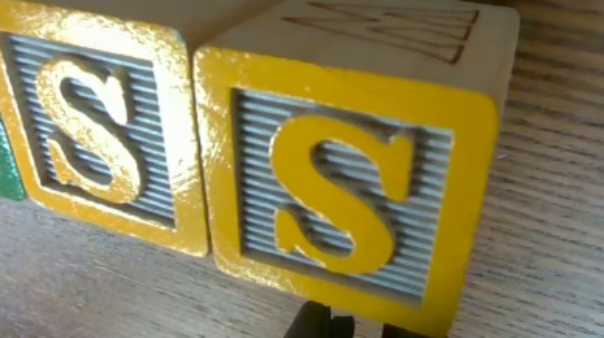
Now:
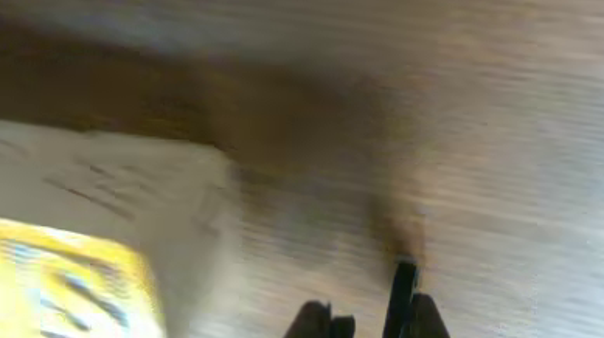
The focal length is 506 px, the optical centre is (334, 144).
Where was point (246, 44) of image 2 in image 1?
out of view
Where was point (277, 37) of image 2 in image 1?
out of view
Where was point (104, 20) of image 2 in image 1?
out of view
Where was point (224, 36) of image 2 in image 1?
out of view
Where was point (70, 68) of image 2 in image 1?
out of view
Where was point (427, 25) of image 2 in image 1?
out of view
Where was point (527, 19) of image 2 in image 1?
out of view
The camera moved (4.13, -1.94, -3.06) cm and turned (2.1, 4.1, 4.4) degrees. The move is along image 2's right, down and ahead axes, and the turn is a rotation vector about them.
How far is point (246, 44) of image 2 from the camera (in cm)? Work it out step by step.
Match in image 1: out of view, so can't triangulate
Estimated depth ~ 8.7 cm
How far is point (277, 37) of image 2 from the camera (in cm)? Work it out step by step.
Match in image 1: out of view, so can't triangulate
Estimated depth ~ 8.5 cm
